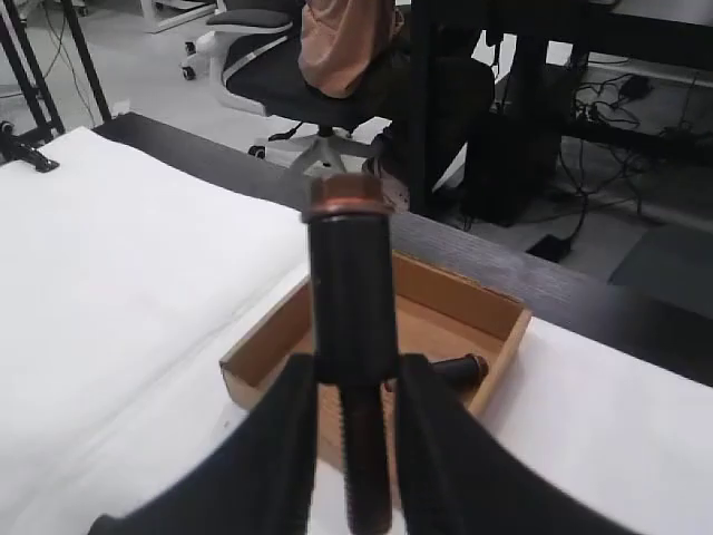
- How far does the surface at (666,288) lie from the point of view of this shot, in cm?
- Looks like 87.7 cm.
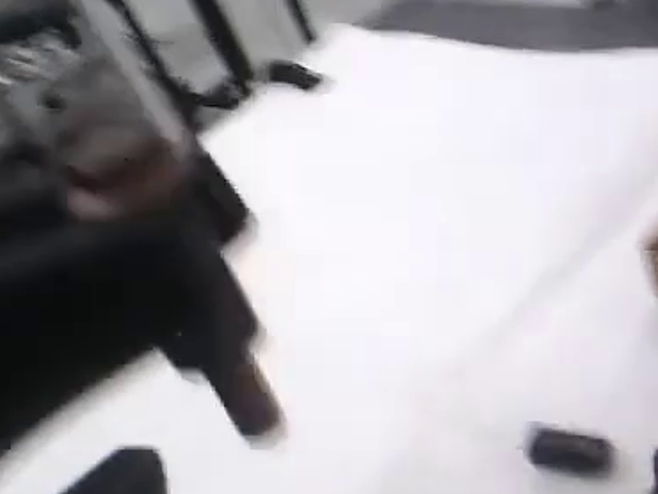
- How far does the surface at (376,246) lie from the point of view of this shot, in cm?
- Looks like 54.7 cm.
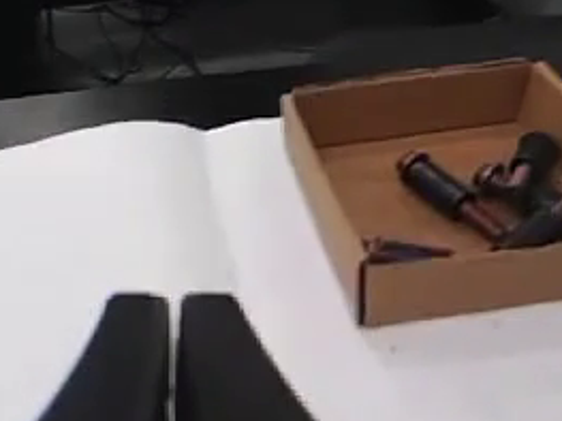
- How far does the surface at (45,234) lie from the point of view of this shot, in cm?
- Looks like 55.8 cm.
